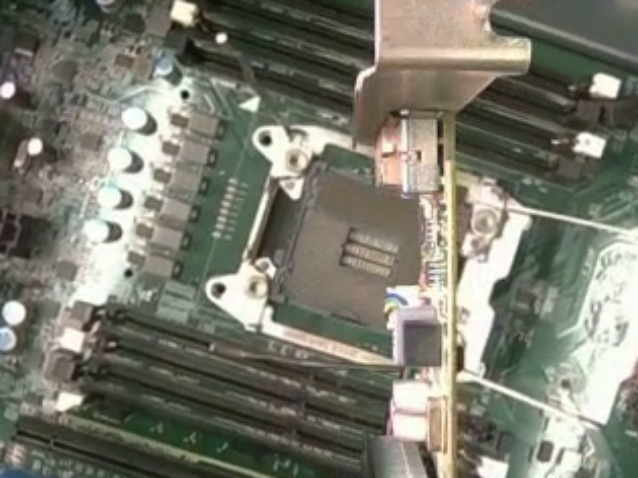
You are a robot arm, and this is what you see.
nearest to cam (the square processor socket @ (337,246)|the surface at (628,310)):
the surface at (628,310)
viewer distance to the green motherboard @ (126,246):
28.7 cm
camera depth of the surface at (359,292):
28.1 cm
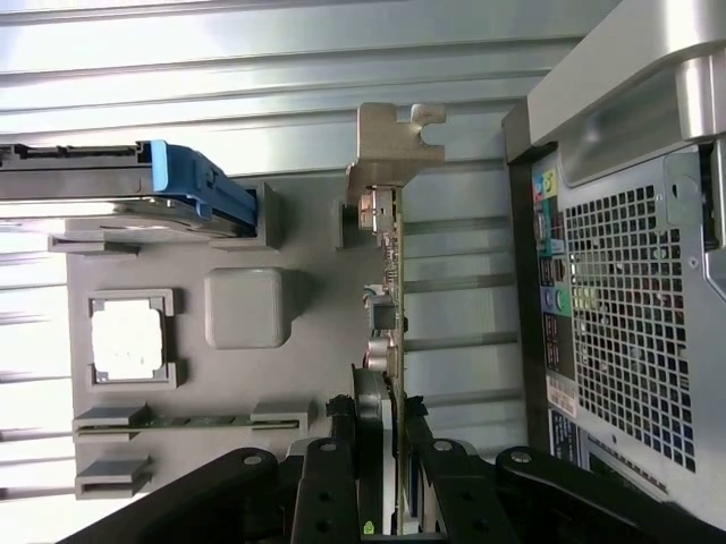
nearest to cam (the surface at (720,247)|the surface at (142,26)):
the surface at (720,247)
viewer distance to the surface at (571,215):
24.1 cm
camera depth of the surface at (277,45):
30.2 cm
